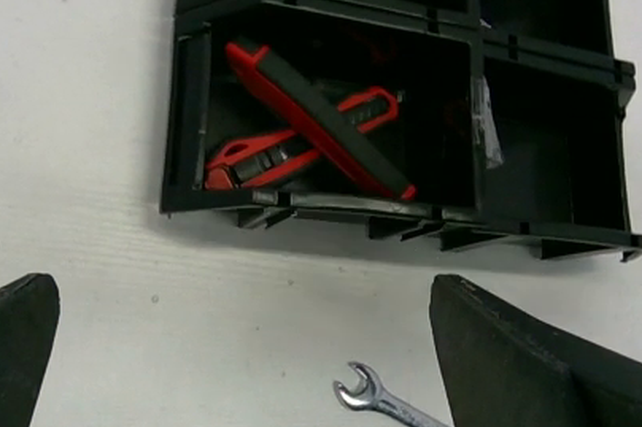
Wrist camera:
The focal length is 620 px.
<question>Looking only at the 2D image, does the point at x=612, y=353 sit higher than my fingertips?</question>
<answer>no</answer>
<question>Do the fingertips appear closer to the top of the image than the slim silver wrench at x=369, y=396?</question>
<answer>yes</answer>
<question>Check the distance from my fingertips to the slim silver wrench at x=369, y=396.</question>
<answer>27 centimeters</answer>
